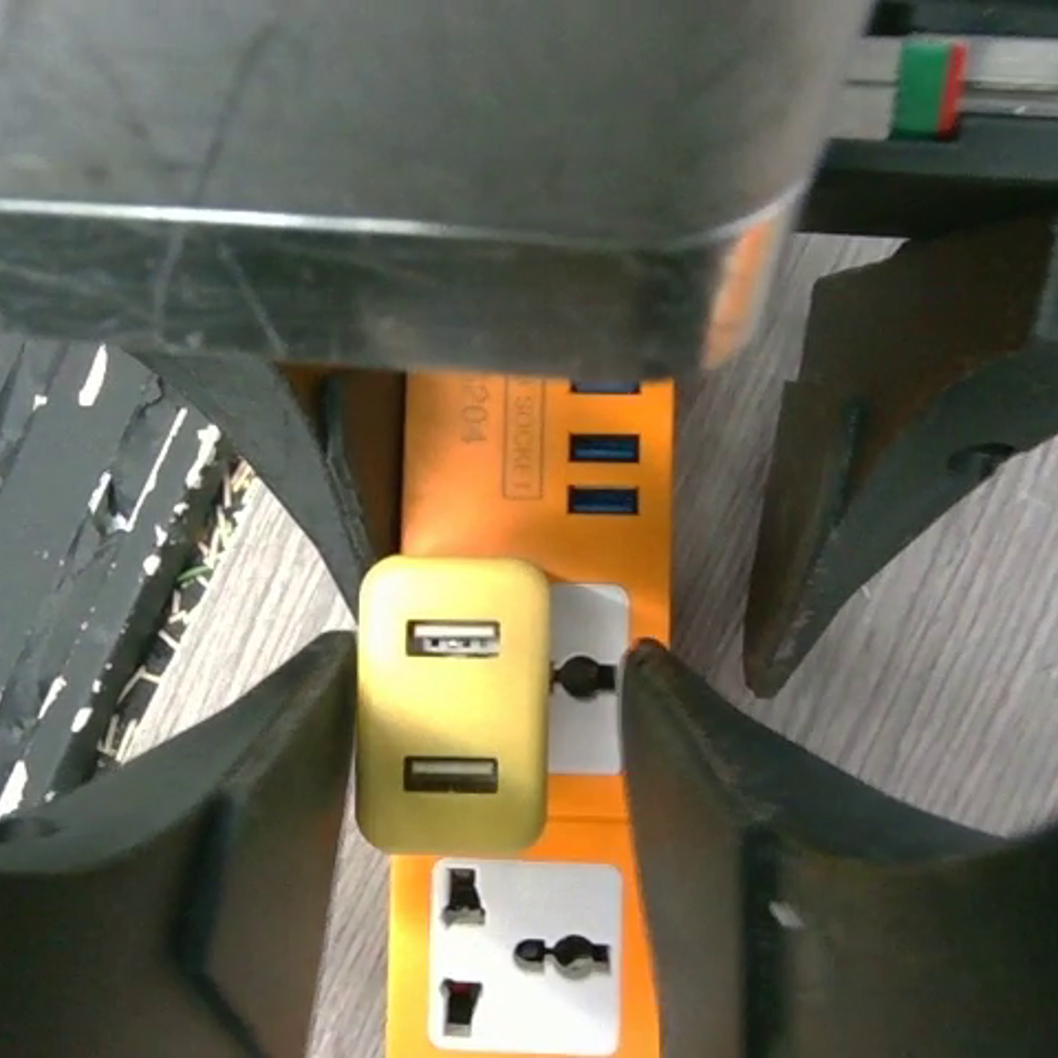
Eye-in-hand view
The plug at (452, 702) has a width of 2.5cm.
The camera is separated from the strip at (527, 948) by 16.6cm.
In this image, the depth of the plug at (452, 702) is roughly 12.6cm.
